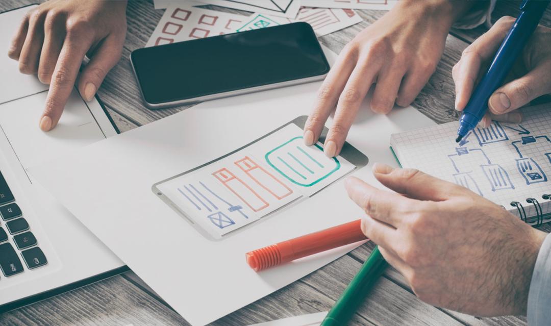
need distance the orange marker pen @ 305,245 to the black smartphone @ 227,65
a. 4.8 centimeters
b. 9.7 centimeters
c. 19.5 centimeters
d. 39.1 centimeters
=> c
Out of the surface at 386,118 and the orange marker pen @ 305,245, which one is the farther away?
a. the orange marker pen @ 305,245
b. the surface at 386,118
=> b
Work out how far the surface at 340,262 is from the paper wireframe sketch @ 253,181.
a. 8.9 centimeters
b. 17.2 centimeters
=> a
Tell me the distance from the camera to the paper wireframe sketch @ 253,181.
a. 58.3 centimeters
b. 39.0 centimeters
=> a
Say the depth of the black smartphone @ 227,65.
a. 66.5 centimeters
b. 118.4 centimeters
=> a
